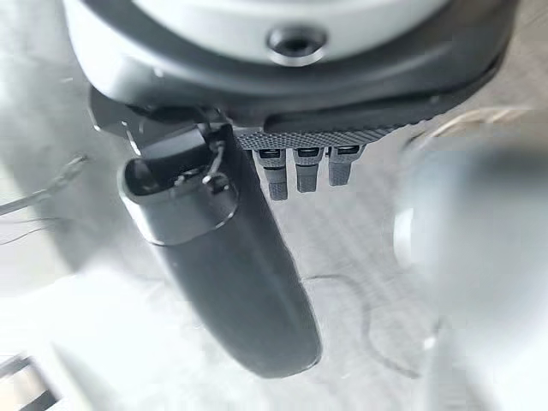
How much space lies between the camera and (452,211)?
0.151 m

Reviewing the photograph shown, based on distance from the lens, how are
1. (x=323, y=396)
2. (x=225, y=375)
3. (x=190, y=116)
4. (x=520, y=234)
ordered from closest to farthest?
(x=190, y=116) < (x=520, y=234) < (x=323, y=396) < (x=225, y=375)

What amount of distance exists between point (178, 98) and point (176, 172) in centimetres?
1.9

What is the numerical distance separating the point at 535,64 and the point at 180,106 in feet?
2.062

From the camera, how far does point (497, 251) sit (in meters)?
0.094

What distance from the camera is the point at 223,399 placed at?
1192mm

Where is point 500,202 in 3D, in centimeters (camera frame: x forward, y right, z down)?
(12.1, 10.6, -0.6)

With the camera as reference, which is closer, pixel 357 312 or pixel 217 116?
pixel 217 116

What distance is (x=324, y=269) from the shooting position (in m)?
0.702

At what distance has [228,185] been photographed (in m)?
0.068

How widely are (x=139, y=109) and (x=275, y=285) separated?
0.062 m

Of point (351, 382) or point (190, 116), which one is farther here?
point (351, 382)

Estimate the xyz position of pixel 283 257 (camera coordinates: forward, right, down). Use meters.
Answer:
(0.088, 0.004, 0.015)

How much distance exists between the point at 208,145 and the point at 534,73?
2.045 feet

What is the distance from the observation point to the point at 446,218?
163mm

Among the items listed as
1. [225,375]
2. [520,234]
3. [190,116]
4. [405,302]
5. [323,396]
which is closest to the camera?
[190,116]

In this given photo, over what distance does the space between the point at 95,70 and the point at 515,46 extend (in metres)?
0.635

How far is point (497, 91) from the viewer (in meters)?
0.456

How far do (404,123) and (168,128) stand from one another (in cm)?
6.0

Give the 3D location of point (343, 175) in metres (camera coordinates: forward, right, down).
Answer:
(0.145, 0.040, -0.022)

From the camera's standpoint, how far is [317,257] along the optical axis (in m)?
0.703

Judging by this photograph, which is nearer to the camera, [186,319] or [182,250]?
[182,250]

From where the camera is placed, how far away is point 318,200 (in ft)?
2.143
